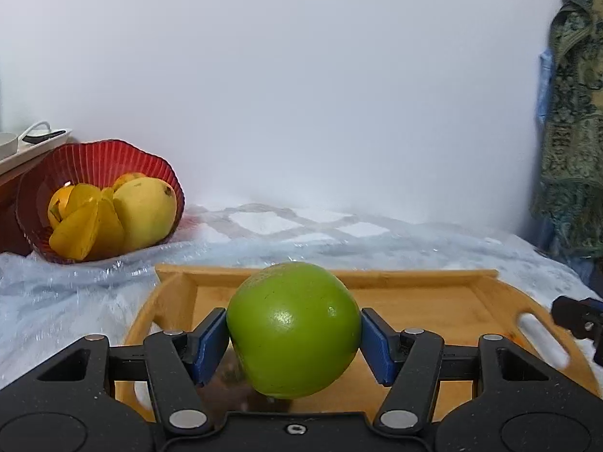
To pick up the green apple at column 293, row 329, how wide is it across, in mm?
50

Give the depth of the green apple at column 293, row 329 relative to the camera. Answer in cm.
11.9

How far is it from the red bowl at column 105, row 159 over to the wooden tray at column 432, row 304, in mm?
463

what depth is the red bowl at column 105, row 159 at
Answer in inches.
18.0

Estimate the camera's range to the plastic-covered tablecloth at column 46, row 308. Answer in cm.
27.9

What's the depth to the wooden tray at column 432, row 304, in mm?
348

